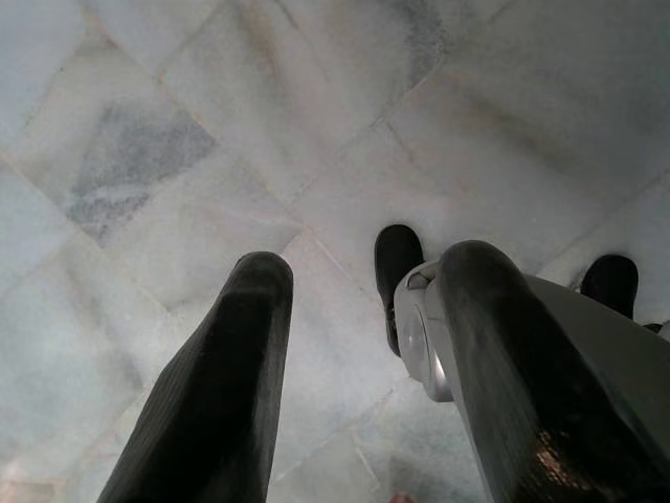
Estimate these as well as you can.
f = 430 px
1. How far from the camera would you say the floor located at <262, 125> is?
627 millimetres
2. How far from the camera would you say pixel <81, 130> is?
646 millimetres
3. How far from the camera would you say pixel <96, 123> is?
644 millimetres
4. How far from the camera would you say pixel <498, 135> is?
622 millimetres
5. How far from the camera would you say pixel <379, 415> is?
655 millimetres
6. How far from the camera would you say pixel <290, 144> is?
626 millimetres
